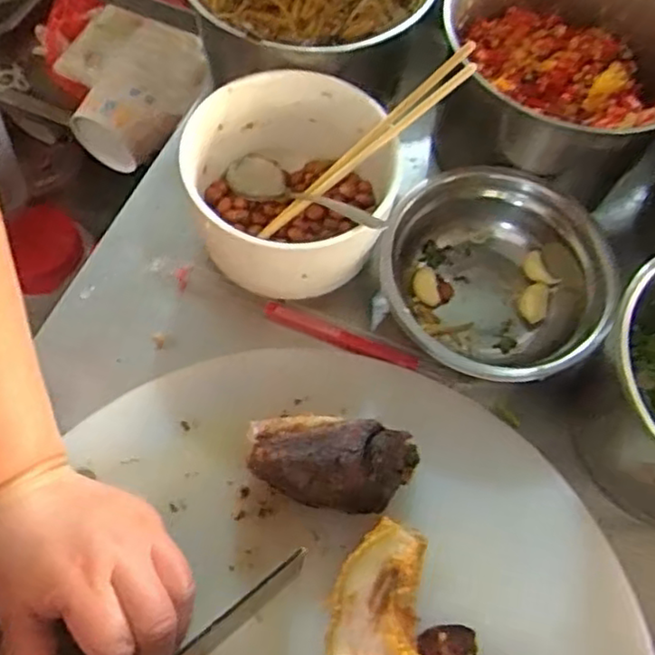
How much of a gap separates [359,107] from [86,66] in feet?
2.169

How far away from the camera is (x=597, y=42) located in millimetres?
510

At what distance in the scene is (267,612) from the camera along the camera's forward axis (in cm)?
37.6

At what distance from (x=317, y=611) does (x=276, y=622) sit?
0.023m

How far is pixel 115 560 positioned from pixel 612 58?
479 millimetres

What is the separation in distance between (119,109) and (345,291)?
0.535 meters

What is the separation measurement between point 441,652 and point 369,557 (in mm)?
68

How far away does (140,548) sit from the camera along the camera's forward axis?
328mm

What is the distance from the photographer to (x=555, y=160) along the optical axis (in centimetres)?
49.8

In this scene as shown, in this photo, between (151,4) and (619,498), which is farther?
(151,4)

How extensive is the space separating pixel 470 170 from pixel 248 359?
0.658 feet

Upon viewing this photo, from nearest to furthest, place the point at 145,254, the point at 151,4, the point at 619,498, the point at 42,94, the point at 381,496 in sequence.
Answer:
the point at 381,496 < the point at 619,498 < the point at 145,254 < the point at 151,4 < the point at 42,94

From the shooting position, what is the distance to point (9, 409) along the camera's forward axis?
34.0 centimetres

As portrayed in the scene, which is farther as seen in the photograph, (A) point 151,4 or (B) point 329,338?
(A) point 151,4

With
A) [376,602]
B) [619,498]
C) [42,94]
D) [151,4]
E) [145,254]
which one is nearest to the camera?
[376,602]

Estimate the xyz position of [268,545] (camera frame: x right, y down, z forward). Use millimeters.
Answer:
(-34, 125, 391)

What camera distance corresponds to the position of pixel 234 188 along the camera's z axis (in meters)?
0.478

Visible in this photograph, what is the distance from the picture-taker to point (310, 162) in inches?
19.60

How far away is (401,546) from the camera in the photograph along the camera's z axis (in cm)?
35.8

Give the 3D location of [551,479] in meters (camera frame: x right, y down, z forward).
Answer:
(0.137, 0.093, 0.416)

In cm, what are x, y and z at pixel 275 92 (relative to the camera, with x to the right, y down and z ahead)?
(-3.5, -15.7, 45.7)

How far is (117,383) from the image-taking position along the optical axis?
45.2 cm

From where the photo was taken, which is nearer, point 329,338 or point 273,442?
point 273,442
